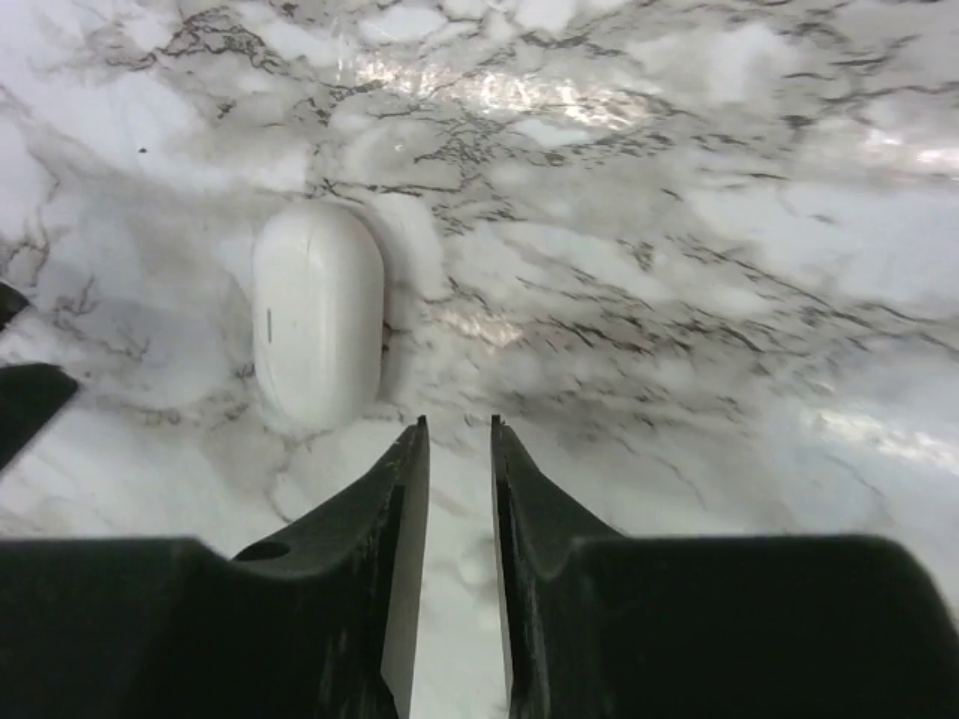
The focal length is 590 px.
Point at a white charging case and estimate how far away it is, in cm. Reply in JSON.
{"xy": [318, 261], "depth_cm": 16.0}
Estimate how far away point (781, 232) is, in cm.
13.5
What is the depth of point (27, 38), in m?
0.20
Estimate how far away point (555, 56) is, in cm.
14.1
